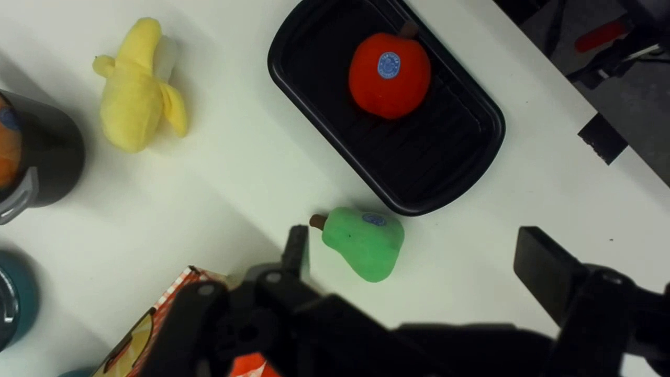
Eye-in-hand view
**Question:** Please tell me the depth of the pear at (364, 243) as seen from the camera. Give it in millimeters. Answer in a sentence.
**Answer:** The pear at (364, 243) appears at a camera distance of 365 millimeters.

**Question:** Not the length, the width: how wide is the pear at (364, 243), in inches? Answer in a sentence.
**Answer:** The real width of the pear at (364, 243) is roughly 3.2 inches.

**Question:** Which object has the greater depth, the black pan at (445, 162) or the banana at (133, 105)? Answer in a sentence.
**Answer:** Of the black pan at (445, 162) and the banana at (133, 105), the more distant from the viewpoint is the black pan.

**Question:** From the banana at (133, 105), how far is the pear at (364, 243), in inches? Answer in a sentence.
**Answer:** The segment joining the banana at (133, 105) and the pear at (364, 243) has a length of 10.0 inches.

